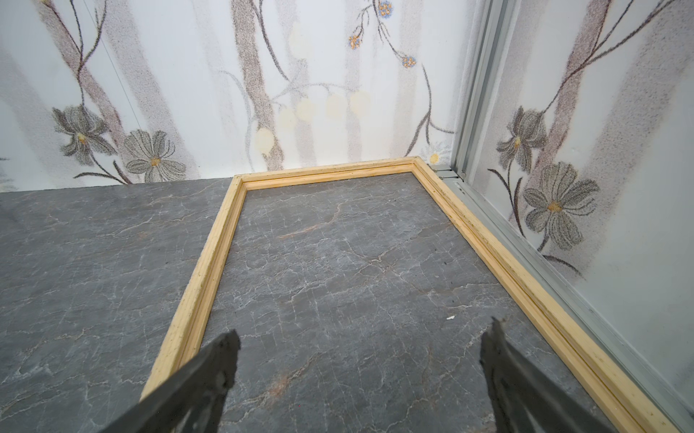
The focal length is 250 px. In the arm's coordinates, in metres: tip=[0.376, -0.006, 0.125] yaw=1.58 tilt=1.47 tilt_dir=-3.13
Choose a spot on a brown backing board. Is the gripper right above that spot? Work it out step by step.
Brown backing board: at (632, 412)
Going straight down, the gripper lands: below the image
Offset right in the image ≈ 0.184 m
Offset up in the image ≈ 0.015 m
Image right, in the arm's axes = (cos(yaw), sin(yaw)) = (cos(1.58), sin(1.58)) = (-0.009, 1.000)
Image up, in the arm's axes = (-sin(yaw), cos(yaw)) = (-1.000, -0.009)
Move = offset right × image right + offset up × image up = 0.184 × (-0.009, 1.000) + 0.015 × (-1.000, -0.009) = (-0.017, 0.184) m
Goal = tip + move = (0.376, -0.006) + (-0.017, 0.184) = (0.359, 0.178) m
Length of the move = √((-0.017)² + 0.184²) = 0.185 m
Lined up (within 0.02 m)? 0.185 ≥ 0.02, so no
